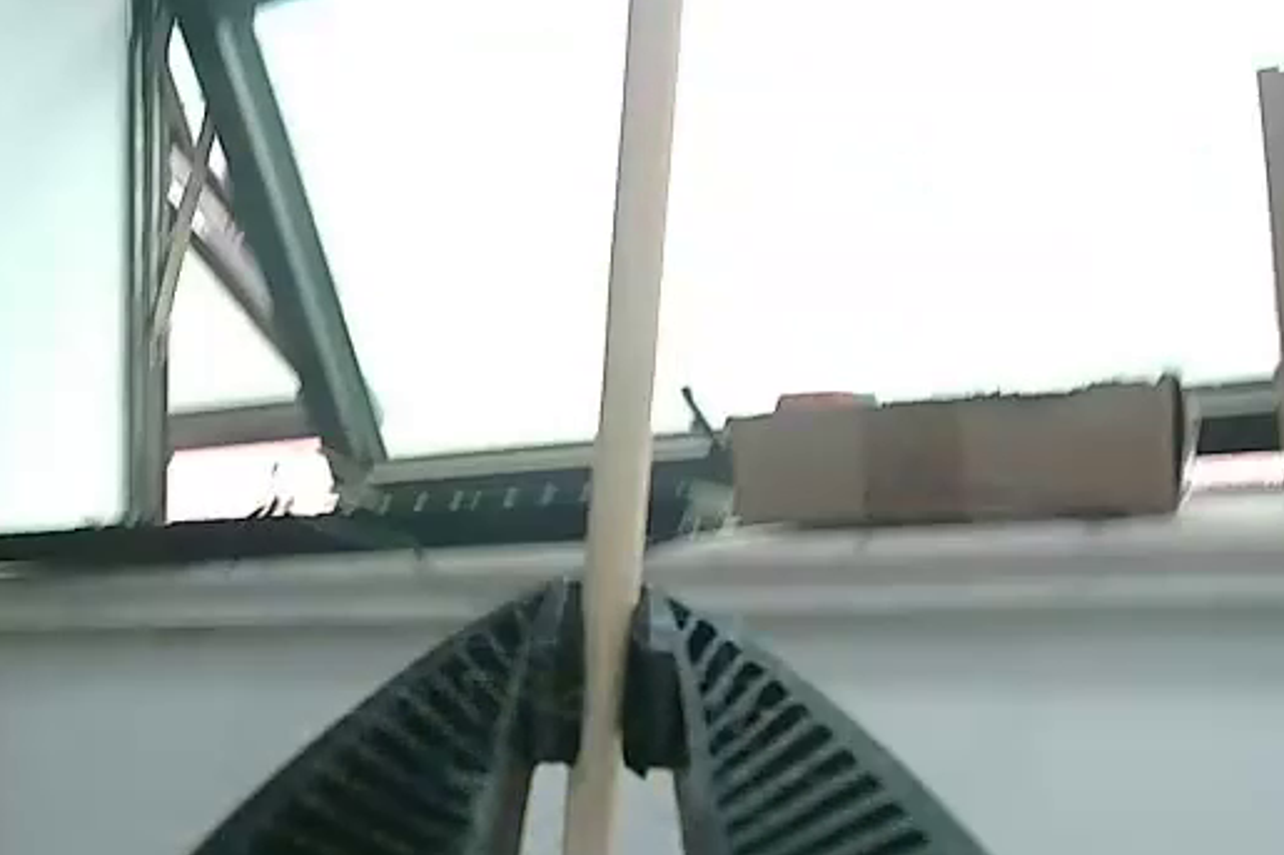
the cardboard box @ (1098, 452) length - 18 centimetres.
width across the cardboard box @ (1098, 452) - 5 centimetres.
